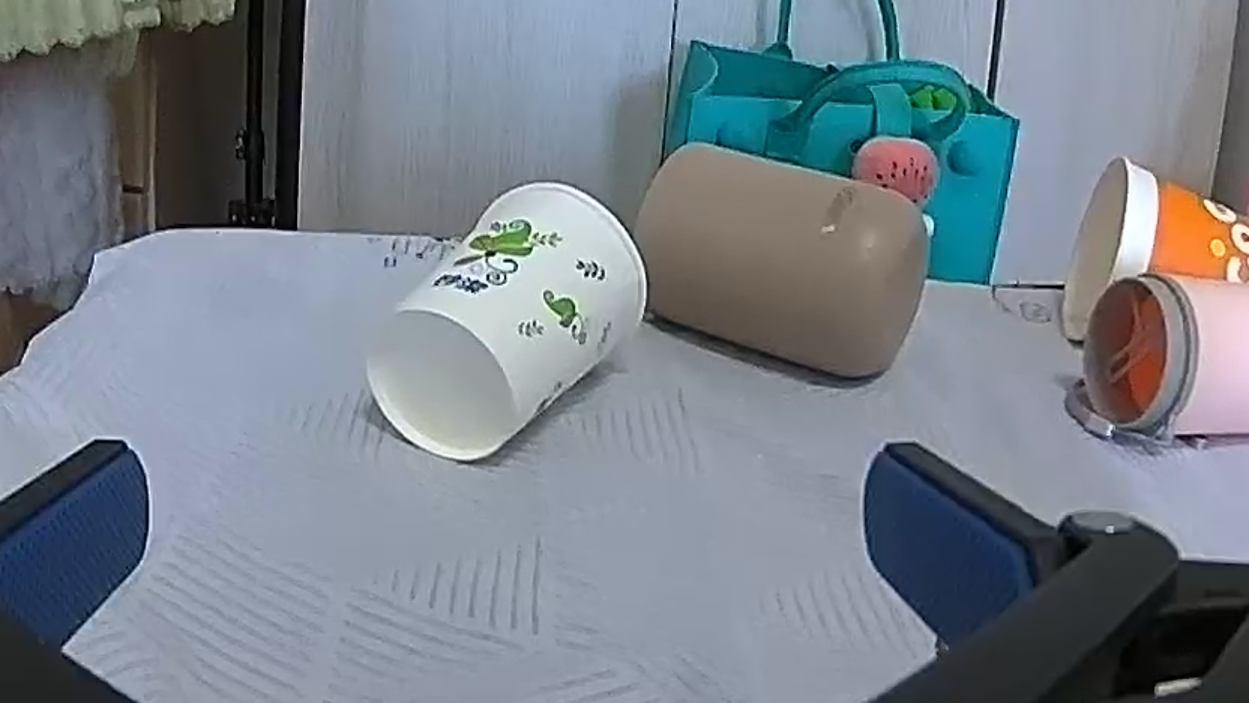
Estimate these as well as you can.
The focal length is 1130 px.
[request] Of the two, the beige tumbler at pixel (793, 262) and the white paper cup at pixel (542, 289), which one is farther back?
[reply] The beige tumbler
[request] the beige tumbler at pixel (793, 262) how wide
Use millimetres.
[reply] Approx. 70 millimetres
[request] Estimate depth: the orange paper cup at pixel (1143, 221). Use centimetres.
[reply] Approx. 43.5 centimetres
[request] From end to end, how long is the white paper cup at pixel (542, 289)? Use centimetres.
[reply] Approx. 9.7 centimetres
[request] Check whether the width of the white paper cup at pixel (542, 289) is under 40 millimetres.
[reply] No
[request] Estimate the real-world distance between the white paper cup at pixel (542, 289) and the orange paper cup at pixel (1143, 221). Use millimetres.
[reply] Approx. 286 millimetres
